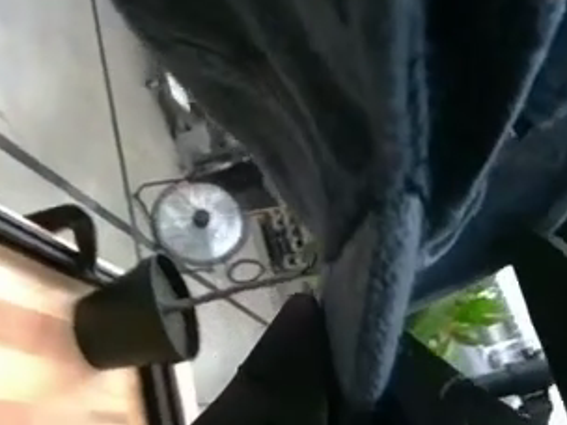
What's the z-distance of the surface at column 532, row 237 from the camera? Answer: That's 8.4 in.
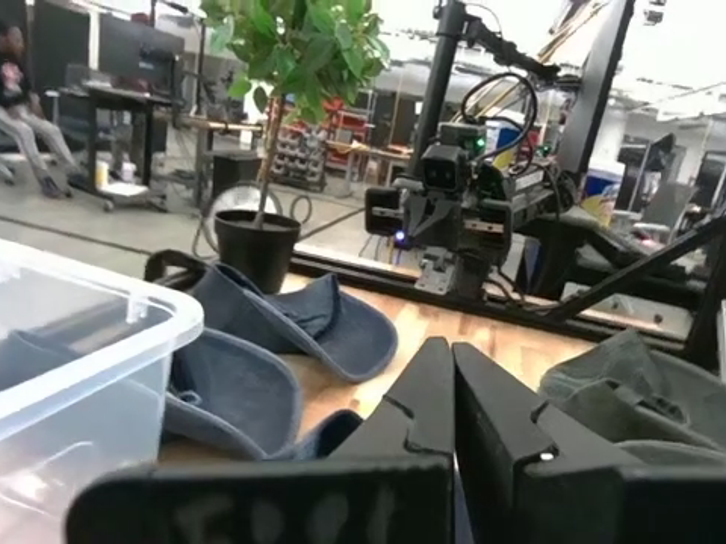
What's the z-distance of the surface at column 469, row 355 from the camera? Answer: That's 3.7 in.
